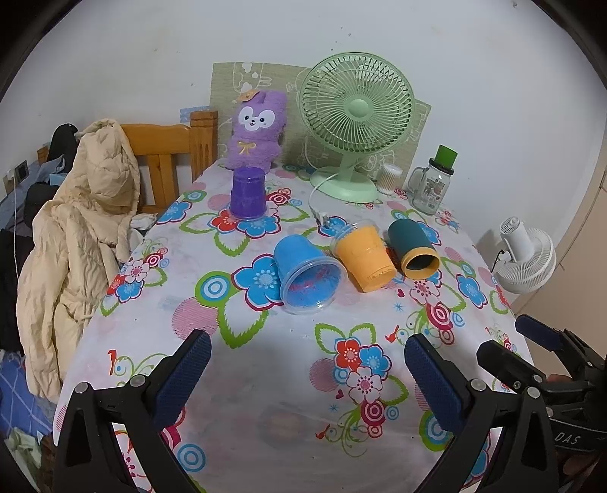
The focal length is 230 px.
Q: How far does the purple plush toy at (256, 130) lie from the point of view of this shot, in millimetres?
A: 469 mm
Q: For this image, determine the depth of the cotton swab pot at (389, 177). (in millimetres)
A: 555 mm
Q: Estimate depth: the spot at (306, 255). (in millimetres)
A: 249 mm
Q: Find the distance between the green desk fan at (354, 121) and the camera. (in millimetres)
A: 352 mm
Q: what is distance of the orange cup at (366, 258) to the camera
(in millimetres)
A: 291 mm
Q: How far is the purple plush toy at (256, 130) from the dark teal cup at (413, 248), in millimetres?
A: 424 mm
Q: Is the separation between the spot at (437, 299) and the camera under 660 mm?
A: Yes
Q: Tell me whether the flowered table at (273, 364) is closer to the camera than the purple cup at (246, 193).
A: Yes
